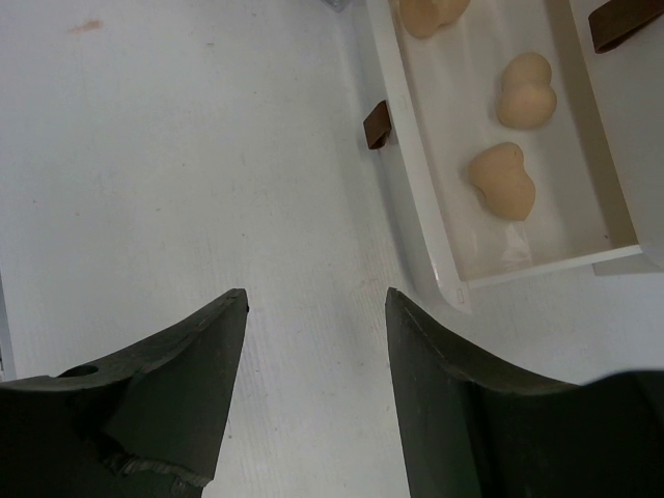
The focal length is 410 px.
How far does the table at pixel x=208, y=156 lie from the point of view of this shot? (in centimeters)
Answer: 32.6
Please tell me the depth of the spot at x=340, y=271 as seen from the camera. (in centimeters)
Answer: 31.5
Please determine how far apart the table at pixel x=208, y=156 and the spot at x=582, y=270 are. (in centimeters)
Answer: 30.8
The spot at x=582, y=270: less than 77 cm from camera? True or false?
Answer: True.
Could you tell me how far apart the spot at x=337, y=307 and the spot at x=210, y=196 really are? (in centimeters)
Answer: 13.4
